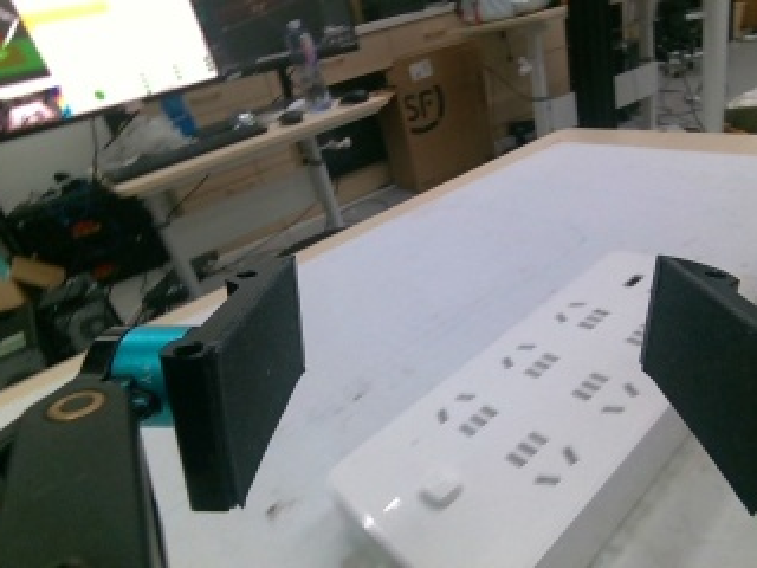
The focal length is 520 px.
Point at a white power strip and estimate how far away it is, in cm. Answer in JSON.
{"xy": [502, 479], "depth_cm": 18.3}
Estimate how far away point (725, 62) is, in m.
1.97
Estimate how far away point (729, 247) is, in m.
0.34
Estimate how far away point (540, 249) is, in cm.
39.5
